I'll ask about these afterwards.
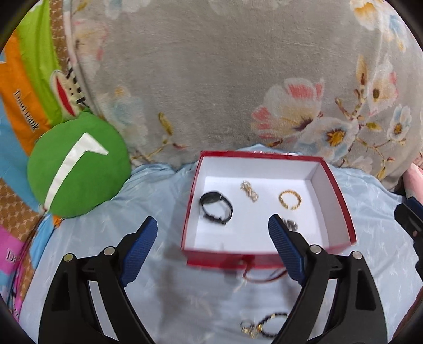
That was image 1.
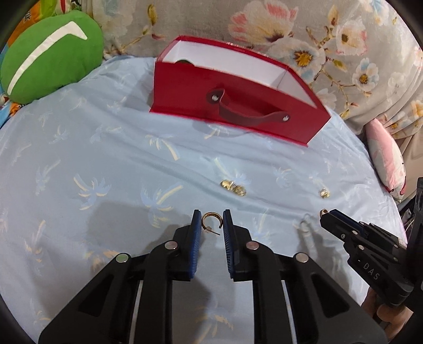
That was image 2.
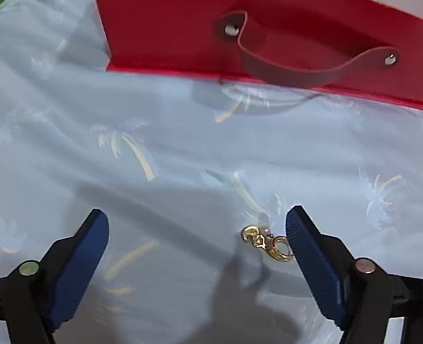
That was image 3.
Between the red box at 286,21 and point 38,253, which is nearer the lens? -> Point 38,253.
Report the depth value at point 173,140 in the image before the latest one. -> 20.9 centimeters.
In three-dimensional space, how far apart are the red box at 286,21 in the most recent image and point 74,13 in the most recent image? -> 22.5 centimeters.
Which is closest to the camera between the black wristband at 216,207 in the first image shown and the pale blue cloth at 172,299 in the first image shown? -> The pale blue cloth.
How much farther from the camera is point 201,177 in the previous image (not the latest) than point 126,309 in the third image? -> 6.3 centimeters.
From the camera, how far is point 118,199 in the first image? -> 41.1 centimeters.
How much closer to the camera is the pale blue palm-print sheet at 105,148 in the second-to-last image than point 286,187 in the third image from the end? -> 23.5 centimeters.
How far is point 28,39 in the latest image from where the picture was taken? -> 22.4 centimeters.
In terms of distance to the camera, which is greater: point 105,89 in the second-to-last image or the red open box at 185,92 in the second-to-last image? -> Point 105,89 in the second-to-last image.
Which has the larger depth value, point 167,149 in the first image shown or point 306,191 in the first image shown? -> Point 167,149 in the first image shown.
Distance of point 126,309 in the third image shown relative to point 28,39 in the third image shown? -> 27.5 centimeters.
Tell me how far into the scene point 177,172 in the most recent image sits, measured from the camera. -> 16.4 centimeters.
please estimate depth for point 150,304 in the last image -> 12.4 centimeters.
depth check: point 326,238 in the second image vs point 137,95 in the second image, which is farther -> Point 137,95 in the second image.
